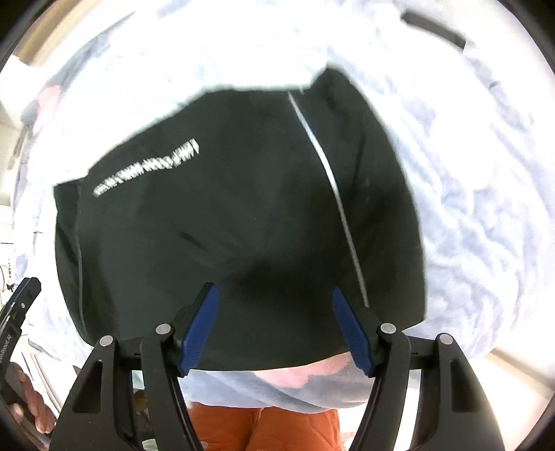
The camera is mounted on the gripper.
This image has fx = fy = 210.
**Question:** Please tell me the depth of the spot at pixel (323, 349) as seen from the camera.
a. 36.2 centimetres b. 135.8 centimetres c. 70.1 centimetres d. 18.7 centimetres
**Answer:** d

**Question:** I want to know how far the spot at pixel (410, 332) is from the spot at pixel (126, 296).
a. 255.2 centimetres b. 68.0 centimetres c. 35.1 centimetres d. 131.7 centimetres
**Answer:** c

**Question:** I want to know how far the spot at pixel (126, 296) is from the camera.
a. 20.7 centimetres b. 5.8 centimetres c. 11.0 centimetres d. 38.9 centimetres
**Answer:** a

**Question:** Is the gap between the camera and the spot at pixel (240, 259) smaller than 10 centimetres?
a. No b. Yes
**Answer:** a

